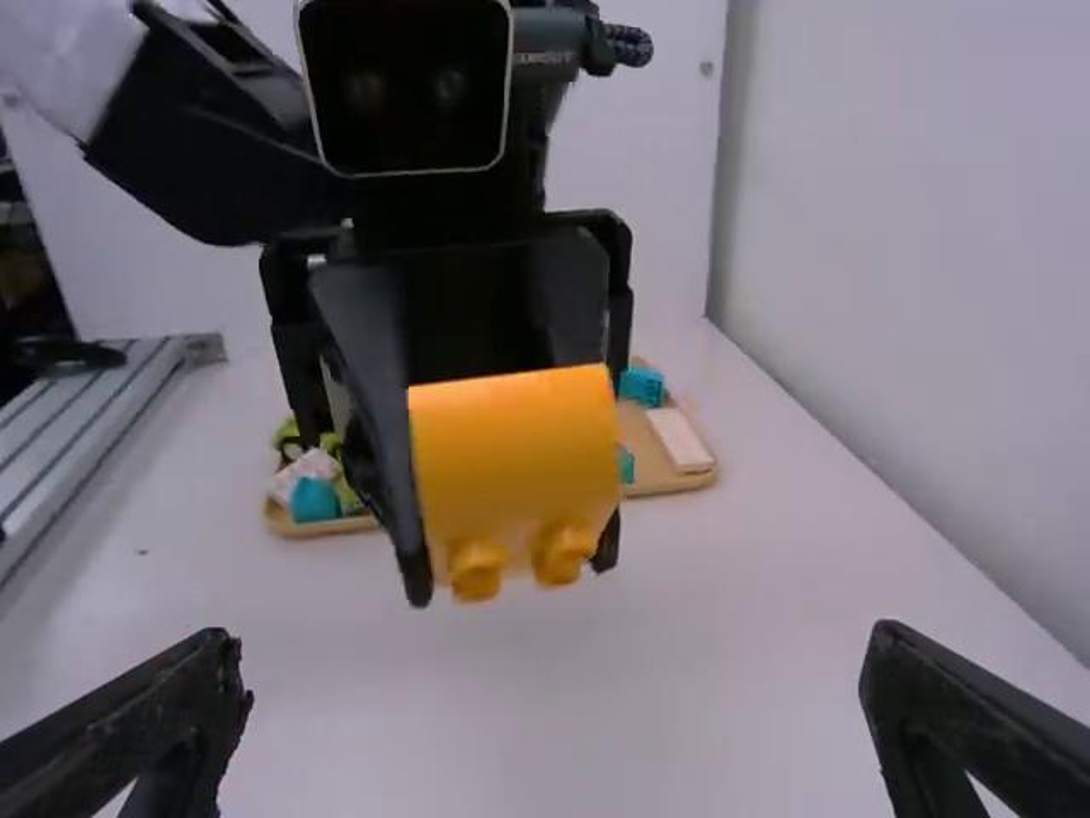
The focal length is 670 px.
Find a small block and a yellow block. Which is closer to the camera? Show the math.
Small block: pixel (687, 450), depth ≈ 57.5 cm
Yellow block: pixel (513, 450), depth ≈ 9.8 cm
Compare the depths: 9.8 < 57.5
Closer: yellow block
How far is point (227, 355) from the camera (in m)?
0.83
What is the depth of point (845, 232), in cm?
61.0
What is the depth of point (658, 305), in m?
0.88
